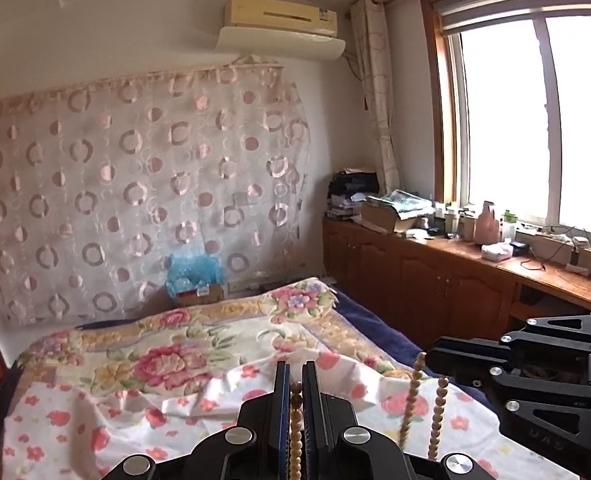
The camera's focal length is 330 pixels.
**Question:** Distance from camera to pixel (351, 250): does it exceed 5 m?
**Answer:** no

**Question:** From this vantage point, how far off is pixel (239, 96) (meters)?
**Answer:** 2.02 m

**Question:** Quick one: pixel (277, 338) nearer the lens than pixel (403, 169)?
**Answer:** yes

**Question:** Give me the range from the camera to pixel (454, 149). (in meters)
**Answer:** 1.90 m

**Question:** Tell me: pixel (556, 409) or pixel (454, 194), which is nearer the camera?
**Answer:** pixel (556, 409)

